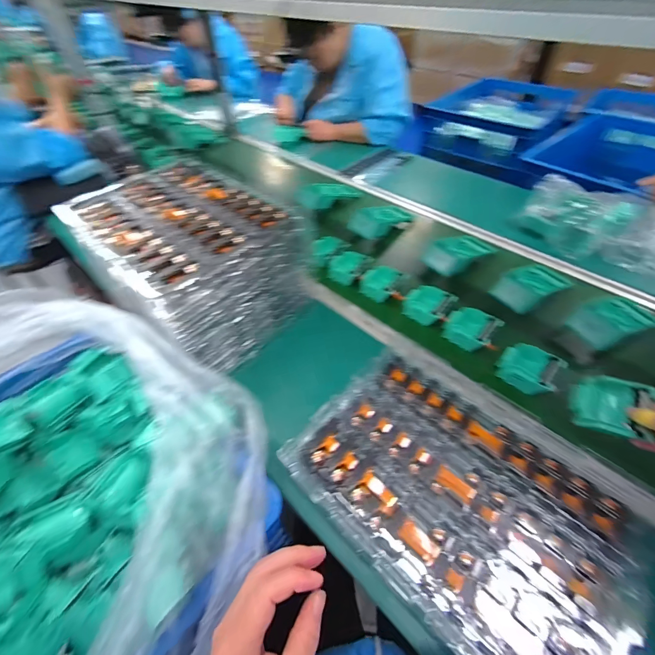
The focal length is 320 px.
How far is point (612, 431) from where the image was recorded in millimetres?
436

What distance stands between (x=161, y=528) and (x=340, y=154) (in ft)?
4.34

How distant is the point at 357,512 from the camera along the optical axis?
395 millimetres

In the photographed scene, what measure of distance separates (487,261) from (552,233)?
19.9cm

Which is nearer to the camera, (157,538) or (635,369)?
(157,538)

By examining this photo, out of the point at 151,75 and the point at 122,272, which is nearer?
the point at 122,272

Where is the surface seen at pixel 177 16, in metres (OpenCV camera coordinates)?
(-0.777, -1.612, 1.643)

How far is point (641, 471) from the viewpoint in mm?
484

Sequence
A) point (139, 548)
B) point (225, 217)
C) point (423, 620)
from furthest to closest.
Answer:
point (225, 217) → point (423, 620) → point (139, 548)

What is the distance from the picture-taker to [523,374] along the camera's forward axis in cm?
52.1

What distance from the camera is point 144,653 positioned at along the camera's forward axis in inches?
11.38

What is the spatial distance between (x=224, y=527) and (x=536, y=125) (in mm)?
1841

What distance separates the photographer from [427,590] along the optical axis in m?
0.36

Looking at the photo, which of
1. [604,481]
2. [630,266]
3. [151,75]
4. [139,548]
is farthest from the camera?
[151,75]

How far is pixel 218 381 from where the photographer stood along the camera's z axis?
0.44 metres

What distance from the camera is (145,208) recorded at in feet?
1.84

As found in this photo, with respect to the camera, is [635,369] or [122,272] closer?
[122,272]

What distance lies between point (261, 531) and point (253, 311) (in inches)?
12.37

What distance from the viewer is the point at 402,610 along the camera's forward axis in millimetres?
359

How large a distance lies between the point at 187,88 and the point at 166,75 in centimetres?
29.2

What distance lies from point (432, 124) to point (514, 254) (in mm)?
1088

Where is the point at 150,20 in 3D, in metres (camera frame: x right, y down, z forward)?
(-0.890, -1.541, 1.593)

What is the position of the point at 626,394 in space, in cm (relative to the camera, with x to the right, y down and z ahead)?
(42.4, 9.5, 44.9)
